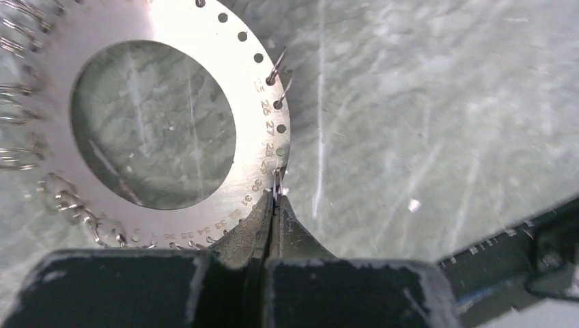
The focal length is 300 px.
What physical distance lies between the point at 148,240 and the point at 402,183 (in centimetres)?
18.1

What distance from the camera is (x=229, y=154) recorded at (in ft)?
0.603

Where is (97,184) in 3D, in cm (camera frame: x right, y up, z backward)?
(-11.4, -1.1, -17.4)

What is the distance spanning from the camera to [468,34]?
182 millimetres

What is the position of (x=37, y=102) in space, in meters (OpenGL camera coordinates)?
(-0.130, 0.033, -0.150)

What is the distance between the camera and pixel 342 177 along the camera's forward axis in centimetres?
20.7

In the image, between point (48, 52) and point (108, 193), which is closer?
point (48, 52)

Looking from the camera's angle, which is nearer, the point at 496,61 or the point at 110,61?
the point at 110,61

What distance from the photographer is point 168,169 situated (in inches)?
7.09

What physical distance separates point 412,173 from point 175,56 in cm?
17.5

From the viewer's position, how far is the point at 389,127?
19.8 centimetres

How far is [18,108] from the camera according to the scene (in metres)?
0.150

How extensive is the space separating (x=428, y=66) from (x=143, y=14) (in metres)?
0.166

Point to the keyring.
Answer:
(263, 123)

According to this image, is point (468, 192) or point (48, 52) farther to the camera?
point (468, 192)

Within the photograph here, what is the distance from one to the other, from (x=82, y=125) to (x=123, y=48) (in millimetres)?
49

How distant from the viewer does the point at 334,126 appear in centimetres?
19.0

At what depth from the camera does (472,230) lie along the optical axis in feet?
0.839
